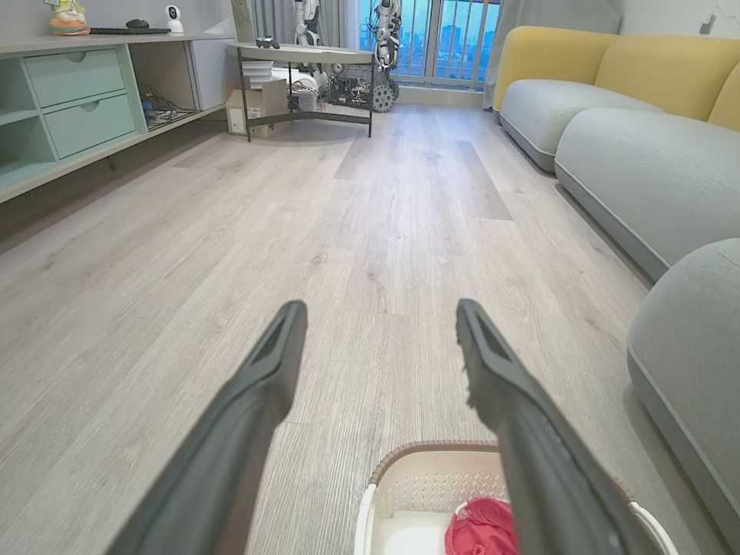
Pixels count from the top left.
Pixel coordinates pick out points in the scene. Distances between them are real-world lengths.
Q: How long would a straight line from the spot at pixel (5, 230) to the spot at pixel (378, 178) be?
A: ~1.34m
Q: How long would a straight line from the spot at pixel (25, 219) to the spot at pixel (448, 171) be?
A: ~1.68m
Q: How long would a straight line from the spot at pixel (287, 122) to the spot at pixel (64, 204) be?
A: ~1.51m
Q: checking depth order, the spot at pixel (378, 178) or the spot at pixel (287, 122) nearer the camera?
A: The spot at pixel (378, 178)
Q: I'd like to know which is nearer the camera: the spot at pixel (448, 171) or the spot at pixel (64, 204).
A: The spot at pixel (64, 204)
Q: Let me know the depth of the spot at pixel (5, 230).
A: ~1.21m
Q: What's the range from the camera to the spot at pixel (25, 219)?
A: ~1.28m
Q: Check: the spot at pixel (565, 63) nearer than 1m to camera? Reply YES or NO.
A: NO
